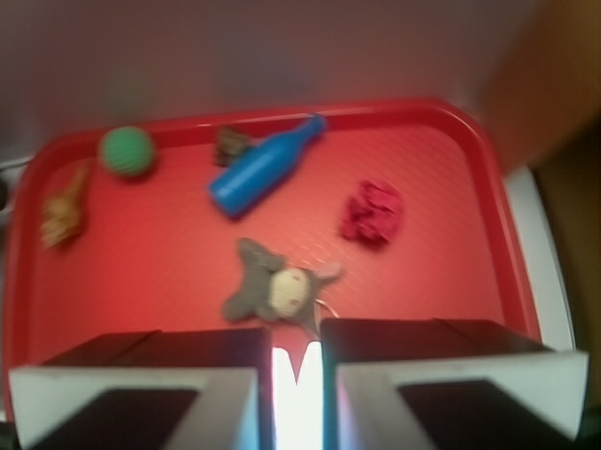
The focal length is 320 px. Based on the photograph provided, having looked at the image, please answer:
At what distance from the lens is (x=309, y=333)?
0.230 m

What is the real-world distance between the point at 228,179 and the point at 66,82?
0.145 m

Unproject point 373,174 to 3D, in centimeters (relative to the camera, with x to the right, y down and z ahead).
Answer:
(6.0, -4.2, 26.6)

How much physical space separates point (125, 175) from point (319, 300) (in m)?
0.185

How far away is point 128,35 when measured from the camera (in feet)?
0.634

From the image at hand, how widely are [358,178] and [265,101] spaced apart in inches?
4.00

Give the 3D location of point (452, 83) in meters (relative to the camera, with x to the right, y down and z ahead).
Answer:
(0.126, -0.116, 0.259)

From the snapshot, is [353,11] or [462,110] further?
[462,110]

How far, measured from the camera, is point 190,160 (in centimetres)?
27.0

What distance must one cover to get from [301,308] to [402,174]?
14.0 cm

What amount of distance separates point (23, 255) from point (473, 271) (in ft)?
1.213

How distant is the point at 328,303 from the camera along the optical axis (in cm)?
23.8

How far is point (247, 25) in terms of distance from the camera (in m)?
0.198

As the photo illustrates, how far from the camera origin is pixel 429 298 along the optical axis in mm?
240

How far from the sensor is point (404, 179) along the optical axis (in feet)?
0.868

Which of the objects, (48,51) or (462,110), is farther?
(462,110)

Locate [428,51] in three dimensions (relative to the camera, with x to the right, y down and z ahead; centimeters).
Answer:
(9.4, -12.7, 22.9)

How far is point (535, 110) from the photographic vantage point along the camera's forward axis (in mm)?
210

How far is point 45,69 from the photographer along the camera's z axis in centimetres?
20.5

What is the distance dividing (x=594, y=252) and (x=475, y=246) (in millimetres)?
86
